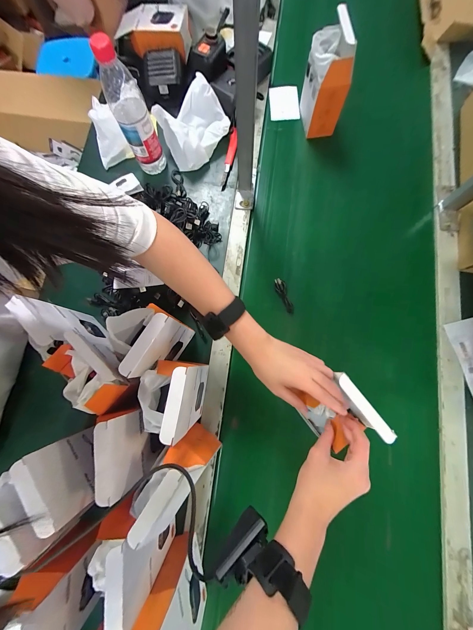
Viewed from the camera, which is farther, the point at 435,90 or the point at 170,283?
the point at 435,90

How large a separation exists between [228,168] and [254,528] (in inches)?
25.83

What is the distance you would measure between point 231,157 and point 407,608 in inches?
51.29

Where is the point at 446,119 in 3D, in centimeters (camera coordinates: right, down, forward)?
(50.3, -46.9, 56.9)

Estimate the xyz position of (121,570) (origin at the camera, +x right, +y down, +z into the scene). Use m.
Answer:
(-0.130, 0.290, 0.270)

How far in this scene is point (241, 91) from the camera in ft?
1.125

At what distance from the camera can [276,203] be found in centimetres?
72.6

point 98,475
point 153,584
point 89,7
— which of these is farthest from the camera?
point 89,7

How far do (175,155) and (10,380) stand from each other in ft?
1.970

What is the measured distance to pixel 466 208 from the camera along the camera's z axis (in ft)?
1.328

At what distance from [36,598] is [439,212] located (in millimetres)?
911

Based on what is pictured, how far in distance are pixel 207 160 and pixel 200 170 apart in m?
0.026

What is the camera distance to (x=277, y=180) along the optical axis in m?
0.679

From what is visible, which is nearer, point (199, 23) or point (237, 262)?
point (237, 262)

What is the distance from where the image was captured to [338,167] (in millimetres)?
608

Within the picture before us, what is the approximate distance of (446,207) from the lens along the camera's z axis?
50.6 centimetres

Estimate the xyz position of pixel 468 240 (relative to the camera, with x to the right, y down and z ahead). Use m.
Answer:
(0.422, -0.135, 0.432)

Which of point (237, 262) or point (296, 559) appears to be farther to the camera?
point (237, 262)

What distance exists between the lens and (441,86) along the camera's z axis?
0.581 m

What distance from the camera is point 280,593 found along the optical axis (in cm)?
20.4

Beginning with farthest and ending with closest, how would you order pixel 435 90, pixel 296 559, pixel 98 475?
pixel 435 90, pixel 98 475, pixel 296 559

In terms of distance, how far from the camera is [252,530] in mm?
266

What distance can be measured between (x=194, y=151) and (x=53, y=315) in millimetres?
430
